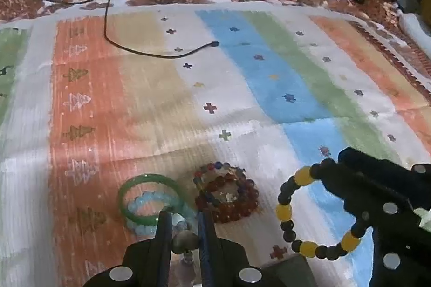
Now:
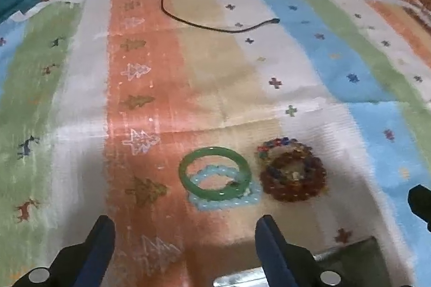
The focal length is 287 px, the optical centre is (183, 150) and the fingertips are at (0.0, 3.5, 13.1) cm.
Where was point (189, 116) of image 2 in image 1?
[127, 145]
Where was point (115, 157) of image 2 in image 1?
[58, 187]
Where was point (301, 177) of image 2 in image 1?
[234, 199]
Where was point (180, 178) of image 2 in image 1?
[119, 206]
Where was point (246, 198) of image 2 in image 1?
[181, 222]
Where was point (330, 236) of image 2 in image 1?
[264, 253]
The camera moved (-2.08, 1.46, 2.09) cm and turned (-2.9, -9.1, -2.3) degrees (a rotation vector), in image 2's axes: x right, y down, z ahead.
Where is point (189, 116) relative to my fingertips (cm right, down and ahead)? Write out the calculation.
Same point in image 1: (127, 145)
Lens distortion: too large to triangulate
Depth by eye ≈ 34.9 cm
Right of the camera = (x − centre x) × depth ÷ focal length = (189 − 183) × 34.9 ÷ 287 = 0.7 cm
Down from the camera = (y − centre y) × depth ÷ focal length = (116 − 150) × 34.9 ÷ 287 = -4.1 cm
From the fingertips = (right, down, depth) − fingertips = (0.7, -4.1, 34.9) − (0.0, 3.5, 13.1) = (0.7, -7.6, 21.8) cm
Would the fingertips close on that exact spot? no
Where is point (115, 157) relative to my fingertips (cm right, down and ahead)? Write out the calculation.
Same point in image 1: (58, 187)
Lens distortion: too large to triangulate
Depth by eye ≈ 31.2 cm
Right of the camera ≈ -7.6 cm
Down from the camera ≈ 0.7 cm
From the fingertips = (right, down, depth) − fingertips = (-7.6, 0.7, 31.2) − (0.0, 3.5, 13.1) = (-7.6, -2.8, 18.1) cm
Would the fingertips close on that exact spot? no
